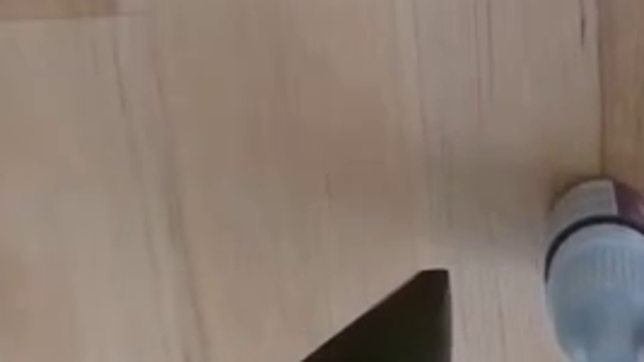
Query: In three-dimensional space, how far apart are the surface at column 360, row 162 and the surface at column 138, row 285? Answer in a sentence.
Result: Taking depth into account, the surface at column 360, row 162 and the surface at column 138, row 285 are 0.052 m apart.
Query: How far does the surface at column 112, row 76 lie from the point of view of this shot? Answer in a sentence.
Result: In camera coordinates, the surface at column 112, row 76 has a depth of 0.153 m.
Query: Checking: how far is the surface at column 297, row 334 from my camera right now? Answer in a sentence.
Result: Along the camera's viewing axis, the surface at column 297, row 334 is 0.155 m out.
